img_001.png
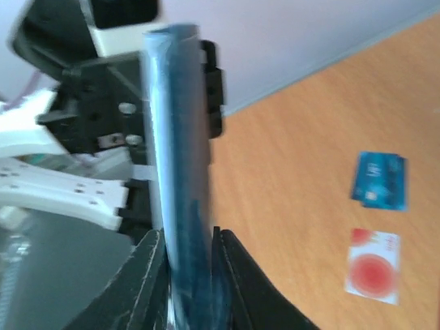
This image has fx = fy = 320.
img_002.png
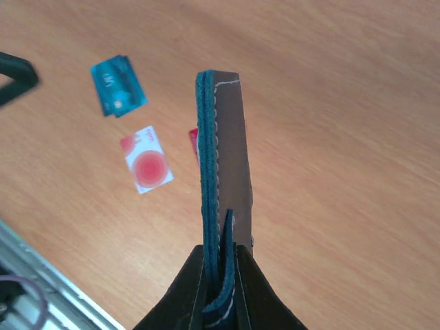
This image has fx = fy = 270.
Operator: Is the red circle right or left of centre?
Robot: Left.
